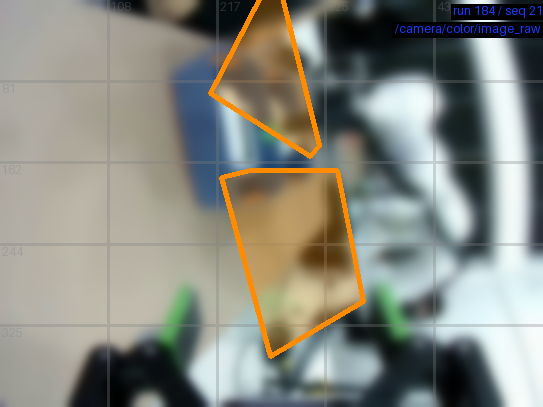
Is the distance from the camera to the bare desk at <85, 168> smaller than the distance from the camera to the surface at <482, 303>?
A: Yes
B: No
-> A
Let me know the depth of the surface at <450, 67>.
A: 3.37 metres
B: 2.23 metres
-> A
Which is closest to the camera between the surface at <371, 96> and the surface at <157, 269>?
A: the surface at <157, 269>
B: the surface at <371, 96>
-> A
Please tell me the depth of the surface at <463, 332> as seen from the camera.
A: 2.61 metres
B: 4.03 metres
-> A
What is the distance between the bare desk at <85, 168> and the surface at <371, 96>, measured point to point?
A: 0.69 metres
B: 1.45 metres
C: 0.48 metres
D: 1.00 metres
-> C
